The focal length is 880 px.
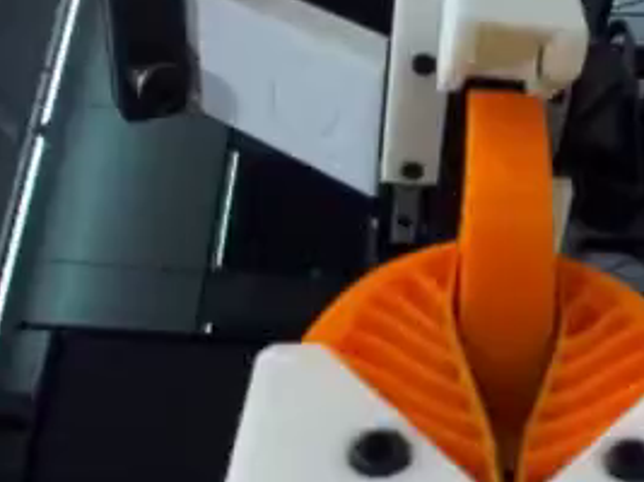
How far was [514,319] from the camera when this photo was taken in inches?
6.62

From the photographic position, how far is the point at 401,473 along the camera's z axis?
0.14 meters

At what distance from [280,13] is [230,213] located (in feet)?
9.05

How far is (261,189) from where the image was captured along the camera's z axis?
122.13 inches

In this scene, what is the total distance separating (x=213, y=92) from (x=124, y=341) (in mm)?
1610

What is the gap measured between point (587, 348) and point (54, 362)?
1822mm

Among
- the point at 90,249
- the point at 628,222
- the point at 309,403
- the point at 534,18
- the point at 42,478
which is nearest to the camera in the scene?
the point at 309,403

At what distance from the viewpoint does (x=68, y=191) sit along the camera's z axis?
3.07 m

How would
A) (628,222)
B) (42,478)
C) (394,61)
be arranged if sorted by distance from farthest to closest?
1. (42,478)
2. (628,222)
3. (394,61)

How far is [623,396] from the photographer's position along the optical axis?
0.503 feet

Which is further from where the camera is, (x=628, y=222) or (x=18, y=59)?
(x=18, y=59)

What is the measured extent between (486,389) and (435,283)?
0.92 inches

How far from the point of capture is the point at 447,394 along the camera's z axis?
0.16m

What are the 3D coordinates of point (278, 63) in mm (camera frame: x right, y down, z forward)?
(-15, -65, 330)

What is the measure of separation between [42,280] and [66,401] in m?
1.18

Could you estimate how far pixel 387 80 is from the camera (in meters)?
0.29

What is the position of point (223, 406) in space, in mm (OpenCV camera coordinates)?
(-191, 331, 1853)

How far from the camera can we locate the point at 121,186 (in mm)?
3084

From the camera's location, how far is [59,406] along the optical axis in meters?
1.84

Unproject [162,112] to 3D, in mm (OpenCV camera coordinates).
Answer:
(-62, -52, 368)

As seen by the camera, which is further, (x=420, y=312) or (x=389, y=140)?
(x=389, y=140)

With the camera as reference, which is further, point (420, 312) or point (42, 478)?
point (42, 478)

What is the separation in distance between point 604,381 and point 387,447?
0.04 metres
